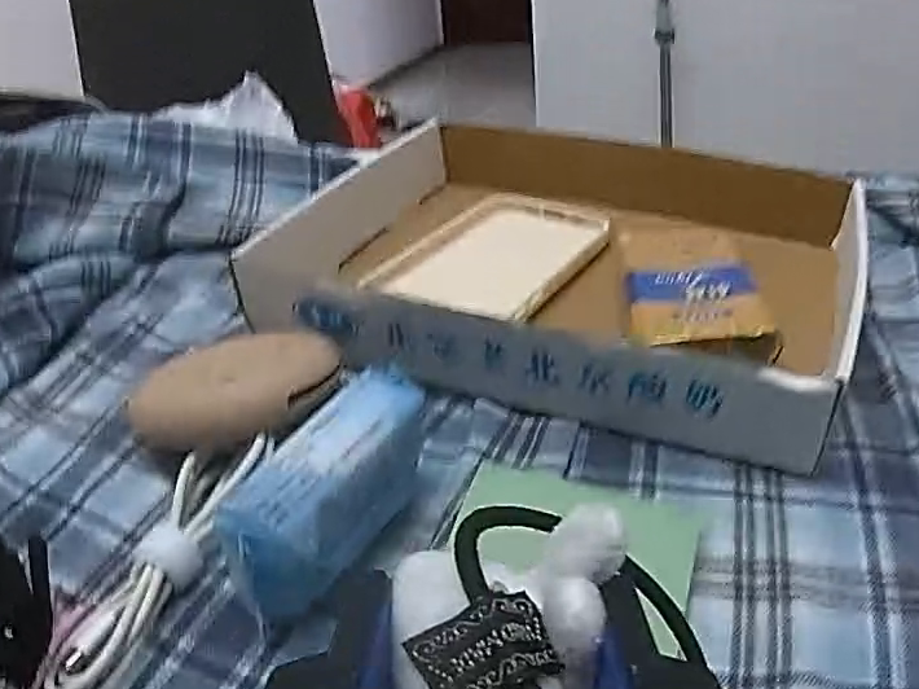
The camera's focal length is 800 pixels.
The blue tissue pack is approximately 38 mm in width.
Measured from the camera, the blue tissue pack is 202 mm away.
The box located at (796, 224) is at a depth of 376 mm.
